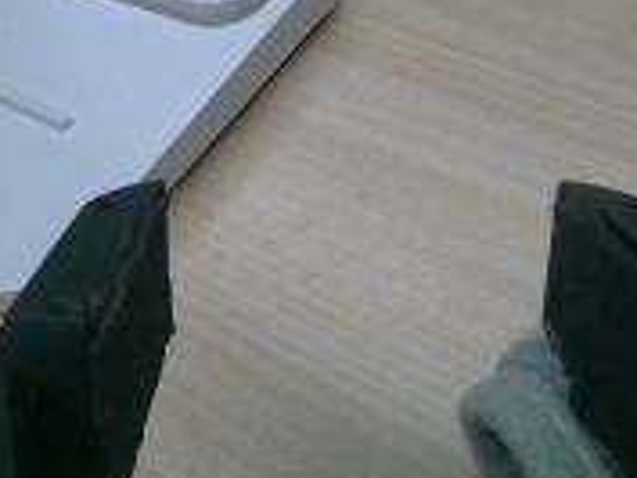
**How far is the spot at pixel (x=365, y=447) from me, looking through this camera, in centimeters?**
~13.0 cm

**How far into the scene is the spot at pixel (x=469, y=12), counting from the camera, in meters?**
~0.194 m

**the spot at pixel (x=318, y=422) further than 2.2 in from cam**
yes

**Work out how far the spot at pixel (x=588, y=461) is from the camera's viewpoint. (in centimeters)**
~8.3 cm

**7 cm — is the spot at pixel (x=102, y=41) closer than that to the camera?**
no

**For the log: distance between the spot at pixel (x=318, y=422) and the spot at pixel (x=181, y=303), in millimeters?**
~36 mm

